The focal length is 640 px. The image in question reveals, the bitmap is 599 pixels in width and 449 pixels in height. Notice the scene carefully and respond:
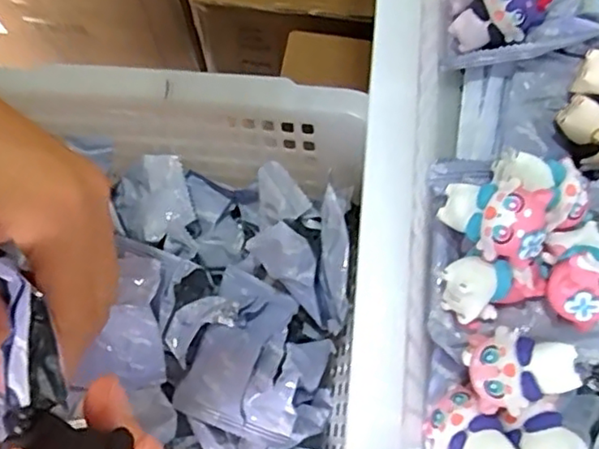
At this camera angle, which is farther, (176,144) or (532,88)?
(176,144)

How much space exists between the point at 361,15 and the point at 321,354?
0.536 meters

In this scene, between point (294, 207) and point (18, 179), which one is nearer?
point (18, 179)

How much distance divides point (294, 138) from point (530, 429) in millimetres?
178

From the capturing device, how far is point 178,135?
34.7 centimetres

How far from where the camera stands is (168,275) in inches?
12.80

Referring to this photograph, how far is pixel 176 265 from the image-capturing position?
12.95 inches

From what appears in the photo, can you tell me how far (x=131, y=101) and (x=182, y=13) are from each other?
0.513 metres

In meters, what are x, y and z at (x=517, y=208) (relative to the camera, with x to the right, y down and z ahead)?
(0.075, -0.005, 0.221)

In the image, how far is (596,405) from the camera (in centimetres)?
26.4

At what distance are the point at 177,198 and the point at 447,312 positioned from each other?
17.2 cm

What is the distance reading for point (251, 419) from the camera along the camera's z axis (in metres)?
0.328

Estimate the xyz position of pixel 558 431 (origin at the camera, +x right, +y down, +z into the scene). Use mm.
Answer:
(95, 76, 235)

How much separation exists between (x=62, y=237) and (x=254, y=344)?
0.449 feet

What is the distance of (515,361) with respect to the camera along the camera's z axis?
8.81 inches

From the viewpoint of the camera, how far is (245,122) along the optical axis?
1.076 feet

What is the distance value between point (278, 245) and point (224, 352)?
6.9 centimetres

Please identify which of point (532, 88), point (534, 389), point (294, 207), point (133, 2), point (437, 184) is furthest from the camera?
point (133, 2)

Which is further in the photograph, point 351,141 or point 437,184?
point 351,141

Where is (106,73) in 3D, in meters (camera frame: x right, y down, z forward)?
(-0.099, -0.078, 0.328)

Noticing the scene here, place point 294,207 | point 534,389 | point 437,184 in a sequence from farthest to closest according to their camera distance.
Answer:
point 294,207 → point 437,184 → point 534,389

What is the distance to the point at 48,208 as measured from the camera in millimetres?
225

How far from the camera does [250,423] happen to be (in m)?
0.328
